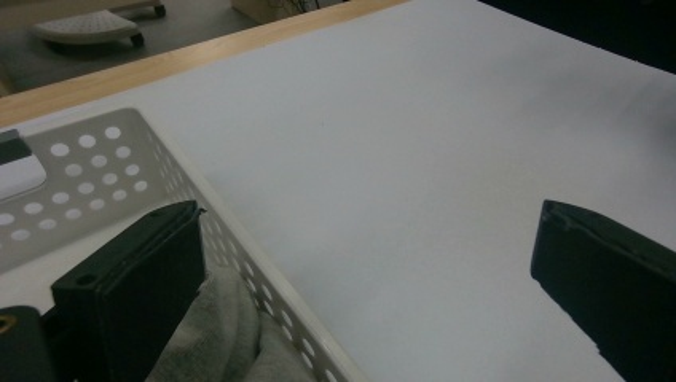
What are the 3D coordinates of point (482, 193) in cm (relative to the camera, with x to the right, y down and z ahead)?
(12.4, 0.2, 29.7)

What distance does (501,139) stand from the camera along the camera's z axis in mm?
349

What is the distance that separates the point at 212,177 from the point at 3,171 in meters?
0.13

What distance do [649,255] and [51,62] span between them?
2.12 m

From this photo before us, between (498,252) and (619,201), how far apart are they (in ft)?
0.45

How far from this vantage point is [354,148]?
0.33 metres

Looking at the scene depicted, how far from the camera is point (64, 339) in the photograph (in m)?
0.06

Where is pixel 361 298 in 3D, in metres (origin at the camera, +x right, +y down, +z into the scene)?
(0.015, 0.070, 0.227)

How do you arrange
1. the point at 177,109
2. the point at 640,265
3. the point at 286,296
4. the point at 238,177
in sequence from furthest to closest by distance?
the point at 177,109
the point at 238,177
the point at 286,296
the point at 640,265

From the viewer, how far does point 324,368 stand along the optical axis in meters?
0.13

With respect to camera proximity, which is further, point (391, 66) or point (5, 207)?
point (391, 66)

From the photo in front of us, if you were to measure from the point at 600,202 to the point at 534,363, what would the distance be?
171mm

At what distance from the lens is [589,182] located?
0.31 m

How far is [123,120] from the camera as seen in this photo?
0.715 ft

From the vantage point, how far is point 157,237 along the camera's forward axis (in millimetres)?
73

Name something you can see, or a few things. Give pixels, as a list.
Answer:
- cloth [224, 335]

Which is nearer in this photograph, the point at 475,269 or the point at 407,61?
the point at 475,269

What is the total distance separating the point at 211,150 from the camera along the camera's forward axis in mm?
316
